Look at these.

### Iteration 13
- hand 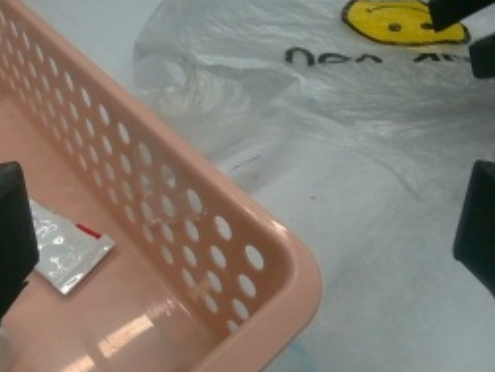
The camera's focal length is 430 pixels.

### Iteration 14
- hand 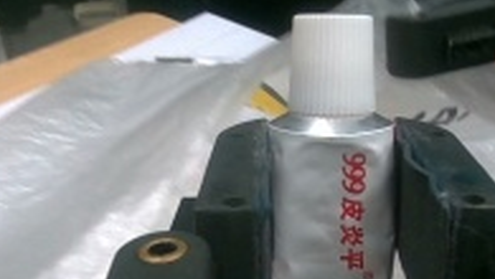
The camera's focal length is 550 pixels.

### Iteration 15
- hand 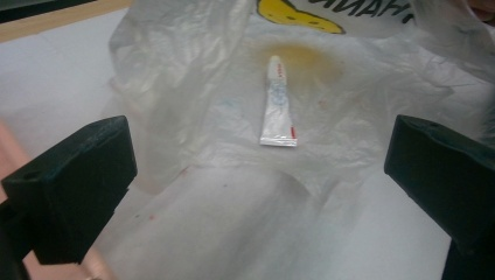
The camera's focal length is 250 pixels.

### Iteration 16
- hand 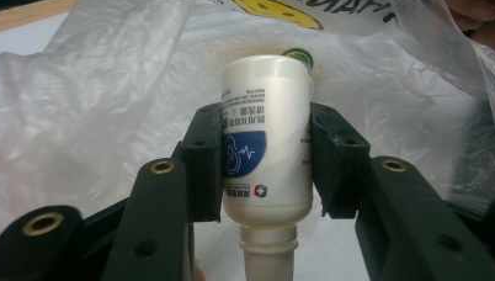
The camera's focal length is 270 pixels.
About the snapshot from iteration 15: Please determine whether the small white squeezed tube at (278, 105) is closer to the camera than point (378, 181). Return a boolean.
false
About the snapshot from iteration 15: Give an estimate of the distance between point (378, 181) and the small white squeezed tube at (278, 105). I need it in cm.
11.7 cm
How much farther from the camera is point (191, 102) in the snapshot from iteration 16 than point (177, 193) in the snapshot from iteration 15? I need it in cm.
7.3 cm
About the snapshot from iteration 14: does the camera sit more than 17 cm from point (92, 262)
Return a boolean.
true
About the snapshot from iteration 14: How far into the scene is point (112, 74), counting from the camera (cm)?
49.2 cm
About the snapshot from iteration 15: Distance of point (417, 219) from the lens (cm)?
20.1 cm
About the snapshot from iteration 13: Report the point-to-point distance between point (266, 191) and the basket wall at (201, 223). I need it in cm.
10.2 cm
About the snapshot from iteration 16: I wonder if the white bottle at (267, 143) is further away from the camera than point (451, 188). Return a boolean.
false
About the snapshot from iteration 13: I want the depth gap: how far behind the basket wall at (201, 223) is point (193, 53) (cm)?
19.0 cm
